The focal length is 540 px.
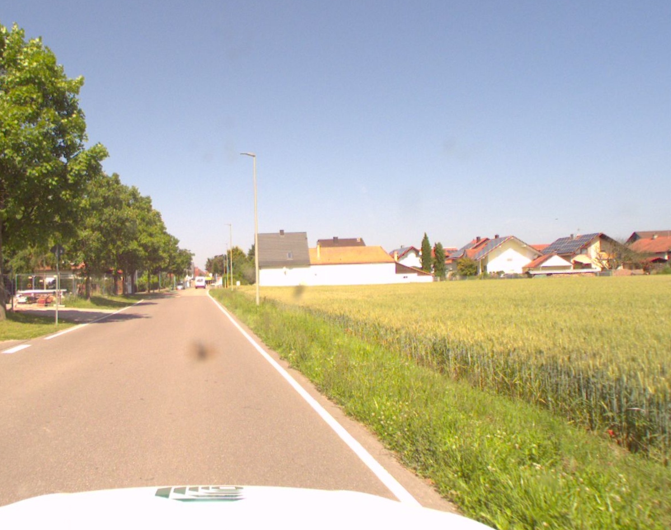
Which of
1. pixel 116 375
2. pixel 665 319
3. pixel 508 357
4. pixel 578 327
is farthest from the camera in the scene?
pixel 665 319

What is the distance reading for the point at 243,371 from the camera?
915 centimetres

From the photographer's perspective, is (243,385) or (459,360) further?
(459,360)

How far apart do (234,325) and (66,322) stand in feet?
21.5

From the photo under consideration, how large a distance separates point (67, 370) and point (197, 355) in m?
2.94

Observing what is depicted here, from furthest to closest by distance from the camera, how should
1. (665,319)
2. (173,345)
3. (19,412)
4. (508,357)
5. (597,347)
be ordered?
(173,345) > (665,319) > (508,357) > (597,347) > (19,412)

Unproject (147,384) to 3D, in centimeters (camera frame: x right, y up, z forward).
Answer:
(-283, -177, 771)

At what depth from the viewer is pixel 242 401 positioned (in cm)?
683

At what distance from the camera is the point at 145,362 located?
9987mm

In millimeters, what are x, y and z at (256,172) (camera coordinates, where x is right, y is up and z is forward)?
(-4404, 4863, 28961)

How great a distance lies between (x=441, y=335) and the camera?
31.0 feet

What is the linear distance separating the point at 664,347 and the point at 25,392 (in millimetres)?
7709

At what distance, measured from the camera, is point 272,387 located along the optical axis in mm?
7794

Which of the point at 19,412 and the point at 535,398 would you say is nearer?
the point at 19,412

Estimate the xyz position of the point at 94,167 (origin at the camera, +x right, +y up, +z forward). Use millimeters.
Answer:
(-8871, 3610, 18639)

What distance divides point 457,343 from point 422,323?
1.53m

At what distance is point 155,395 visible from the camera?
6933 mm

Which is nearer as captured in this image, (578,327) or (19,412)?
(19,412)

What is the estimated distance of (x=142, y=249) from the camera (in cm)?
4333

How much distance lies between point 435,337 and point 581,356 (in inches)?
128

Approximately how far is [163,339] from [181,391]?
23.3 feet

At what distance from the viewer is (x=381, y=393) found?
6.39 m

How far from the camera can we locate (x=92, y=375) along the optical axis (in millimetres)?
8271
